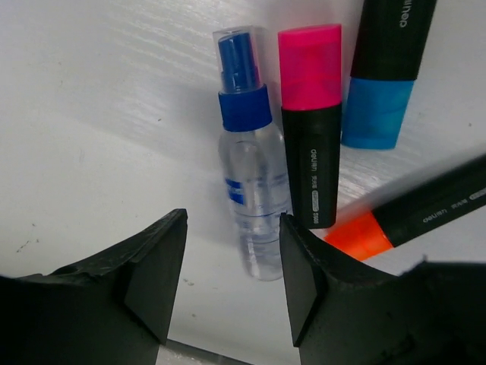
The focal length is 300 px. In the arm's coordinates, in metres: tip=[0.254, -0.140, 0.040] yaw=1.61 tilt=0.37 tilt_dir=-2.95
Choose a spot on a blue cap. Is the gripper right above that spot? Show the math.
Blue cap: at (377, 104)
Spot straight below the gripper: (231, 212)
Gap right in the image ≈ 0.064 m
Gap up in the image ≈ 0.055 m
Image right, in the arm's axes = (cos(yaw), sin(yaw)) = (cos(1.61), sin(1.61)) = (-0.039, 0.999)
Image up, in the arm's axes = (-sin(yaw), cos(yaw)) = (-0.999, -0.039)
Move = gap right × image right + gap up × image up = 0.064 × (-0.039, 0.999) + 0.055 × (-0.999, -0.039) = (-0.057, 0.062) m
Target = tip + move = (0.254, -0.140) + (-0.057, 0.062) = (0.197, -0.078) m
Length of the move = √((-0.057)² + 0.062²) = 0.084 m
Lined up (within 0.02 m)? 0.084 ≥ 0.02, so no
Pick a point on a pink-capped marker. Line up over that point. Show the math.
Pink-capped marker: at (309, 49)
Spot straight below the gripper: (231, 212)
Gap right in the image ≈ 0.032 m
Gap up in the image ≈ 0.077 m
Image right, in the arm's axes = (cos(yaw), sin(yaw)) = (cos(1.61), sin(1.61)) = (-0.039, 0.999)
Image up, in the arm's axes = (-sin(yaw), cos(yaw)) = (-0.999, -0.039)
Move = gap right × image right + gap up × image up = 0.032 × (-0.039, 0.999) + 0.077 × (-0.999, -0.039) = (-0.078, 0.029) m
Target = tip + move = (0.254, -0.140) + (-0.078, 0.029) = (0.176, -0.111) m
Length of the move = √((-0.078)² + 0.029²) = 0.083 m
Already lined up (within 0.02 m)? 0.083 ≥ 0.02, so no
